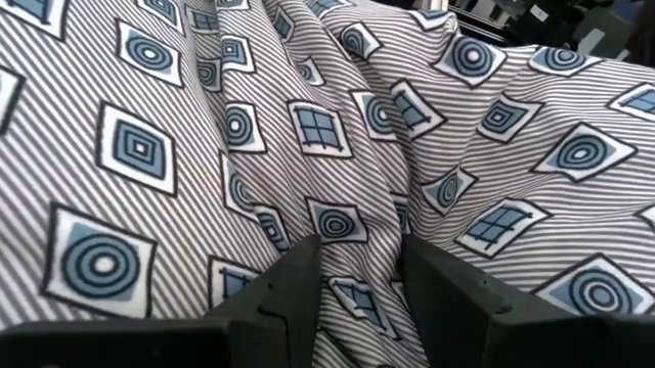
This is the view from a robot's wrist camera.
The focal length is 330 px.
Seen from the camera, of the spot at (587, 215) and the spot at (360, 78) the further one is the spot at (360, 78).
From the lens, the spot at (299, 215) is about 10.5 cm away.
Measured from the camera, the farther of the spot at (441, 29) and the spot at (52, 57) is the spot at (441, 29).
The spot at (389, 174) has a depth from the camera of 11.5 cm.
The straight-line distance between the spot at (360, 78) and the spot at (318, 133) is 2.7 cm.
